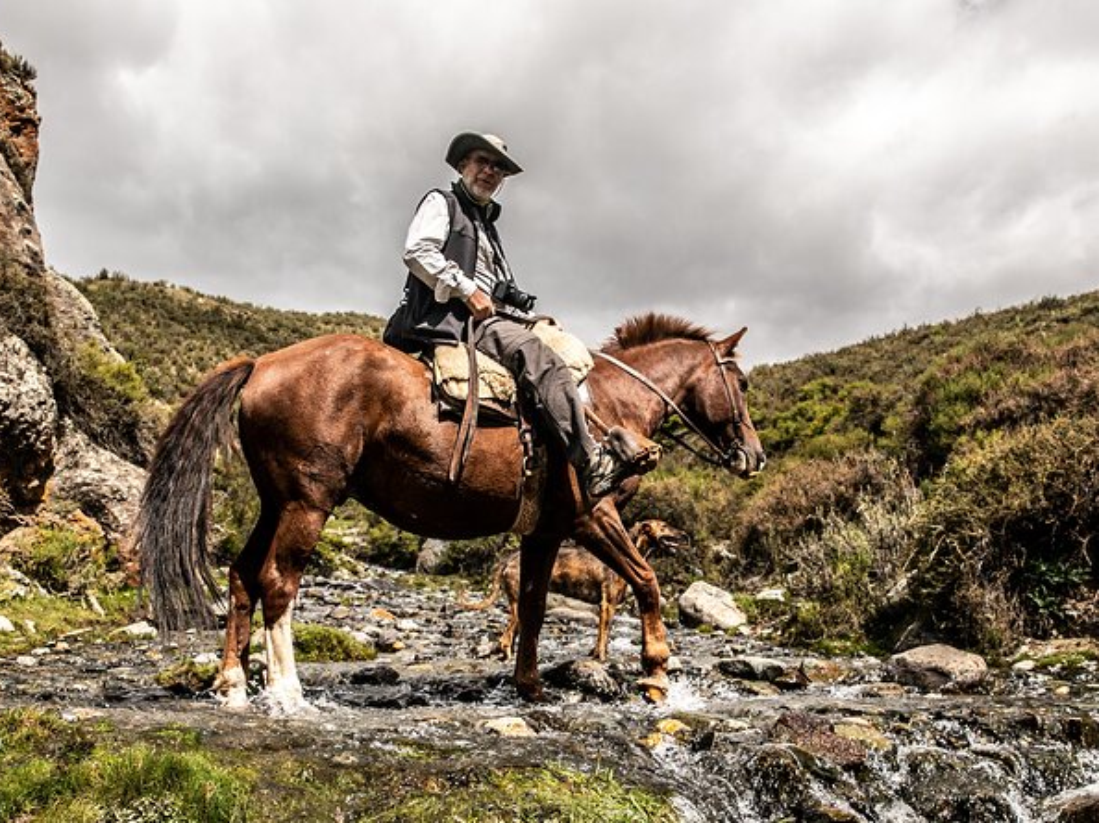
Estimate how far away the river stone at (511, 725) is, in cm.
547.7
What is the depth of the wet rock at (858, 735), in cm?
548.0
